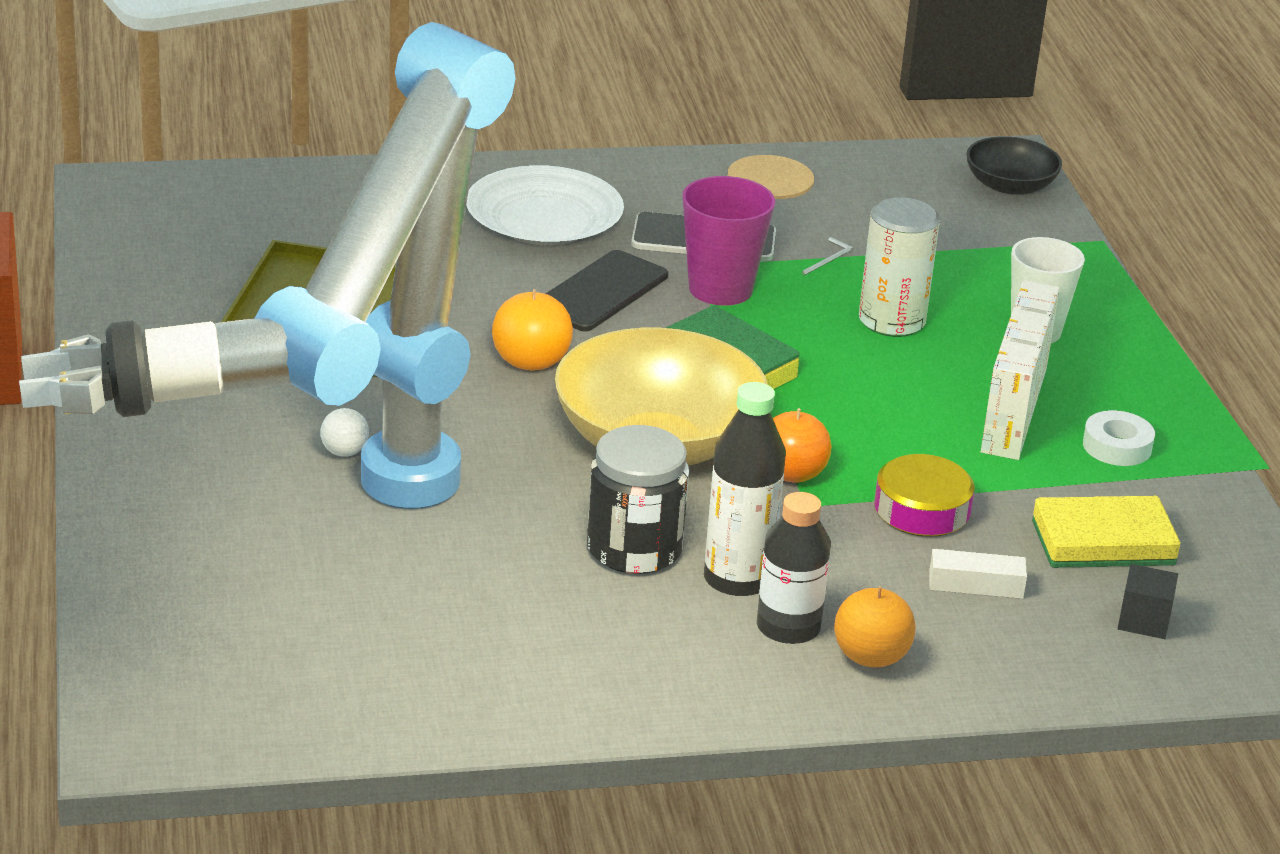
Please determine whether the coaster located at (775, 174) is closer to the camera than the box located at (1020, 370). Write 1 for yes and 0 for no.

0

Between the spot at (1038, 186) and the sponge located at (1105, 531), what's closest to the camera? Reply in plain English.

That would be the sponge located at (1105, 531).

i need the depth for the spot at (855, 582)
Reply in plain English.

2.34 metres.

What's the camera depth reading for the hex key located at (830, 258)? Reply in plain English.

The camera is 2.79 metres from the hex key located at (830, 258).

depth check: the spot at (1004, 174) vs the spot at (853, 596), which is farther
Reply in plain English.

The spot at (1004, 174), I'd say.

